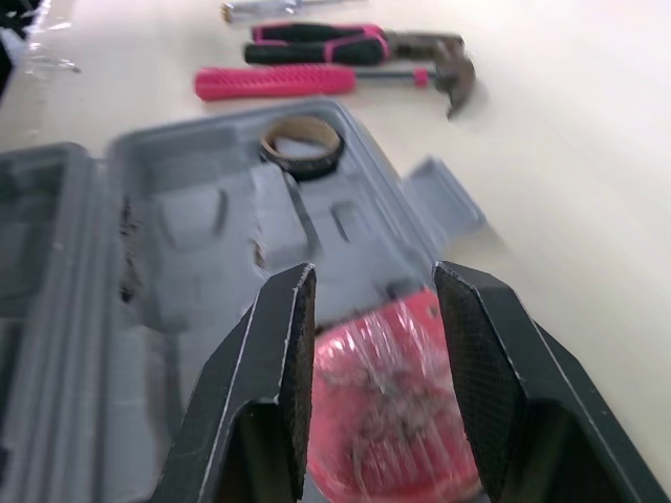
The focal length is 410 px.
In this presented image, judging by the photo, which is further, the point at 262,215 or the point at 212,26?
the point at 212,26

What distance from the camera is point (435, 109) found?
0.26 m

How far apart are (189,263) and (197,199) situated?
0.04m

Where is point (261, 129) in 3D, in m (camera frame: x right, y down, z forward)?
(-0.039, -0.064, 0.215)

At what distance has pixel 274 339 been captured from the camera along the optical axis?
0.07 meters

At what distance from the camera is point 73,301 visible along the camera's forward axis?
0.14 m

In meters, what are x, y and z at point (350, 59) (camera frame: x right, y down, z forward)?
(0.010, -0.132, 0.281)

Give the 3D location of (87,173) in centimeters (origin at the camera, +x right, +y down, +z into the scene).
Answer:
(-11.2, -3.5, 18.4)

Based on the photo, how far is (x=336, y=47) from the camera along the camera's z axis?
28.1 cm

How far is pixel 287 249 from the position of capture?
0.16m

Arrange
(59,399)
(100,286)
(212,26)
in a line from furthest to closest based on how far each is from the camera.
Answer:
1. (212,26)
2. (100,286)
3. (59,399)

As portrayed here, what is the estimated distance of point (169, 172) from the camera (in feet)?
0.67

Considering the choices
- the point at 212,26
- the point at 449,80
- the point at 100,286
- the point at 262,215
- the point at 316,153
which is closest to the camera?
the point at 100,286

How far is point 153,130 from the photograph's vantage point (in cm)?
20.5

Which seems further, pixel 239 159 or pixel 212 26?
pixel 212 26

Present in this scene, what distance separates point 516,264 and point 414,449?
9.8 cm

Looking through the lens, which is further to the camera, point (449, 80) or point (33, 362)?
point (449, 80)

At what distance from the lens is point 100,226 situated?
0.16m

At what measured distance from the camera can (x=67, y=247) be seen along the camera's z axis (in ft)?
0.50

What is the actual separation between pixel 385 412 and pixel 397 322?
2.9cm

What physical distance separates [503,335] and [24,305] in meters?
0.16
